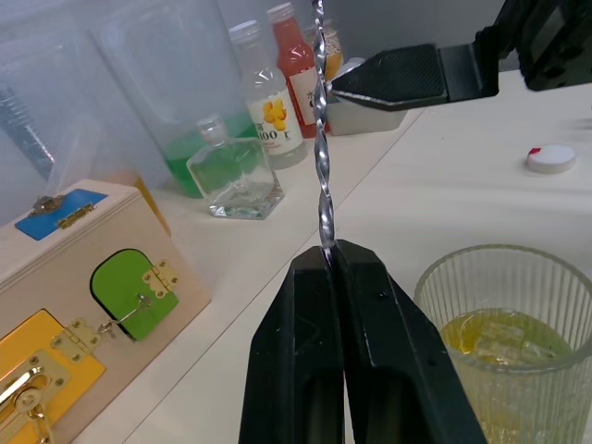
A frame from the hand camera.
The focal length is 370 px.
(1) Let me know the depth of the point at (x=564, y=385). Use inches. Answer in a sentence.
Solution: The z-distance from the camera to the point at (x=564, y=385) is 5.2 inches.
(2) Find the distance between the point at (x=573, y=17) and the camera. Use inches. Answer in a sentence.
Solution: Relative to the camera, the point at (x=573, y=17) sits at a depth of 4.5 inches.
(3) Distance of the point at (x=179, y=18) from the lens? Use inches. Answer in a sentence.
Solution: Judging by eye, the point at (x=179, y=18) is 17.2 inches from the camera.
(4) Which is the far one, the point at (x=46, y=365) or the point at (x=578, y=356)? Answer in a sentence.
Solution: For the point at (x=46, y=365) versus the point at (x=578, y=356), the deeper object is the point at (x=46, y=365).
(5) Depth of the point at (x=570, y=333) from the viewer? Use inches. Answer in a sentence.
Solution: In camera coordinates, the point at (x=570, y=333) has a depth of 5.8 inches.
(6) How much is the distance from the point at (x=564, y=385) to the point at (x=578, y=356)? Use inches. Answer in a sentence.
Solution: The segment joining the point at (x=564, y=385) and the point at (x=578, y=356) has a length of 0.7 inches.
(7) Please report the distance between the lens and the point at (x=578, y=168). Use inches. Answer in a sentence.
Solution: Looking through the camera, the point at (x=578, y=168) is about 13.0 inches away.
(8) Determine the distance from the point at (x=573, y=17) to the point at (x=46, y=365). Use inches. Answer in a sentence.
Solution: The 3D distance between the point at (x=573, y=17) and the point at (x=46, y=365) comes to 13.2 inches.
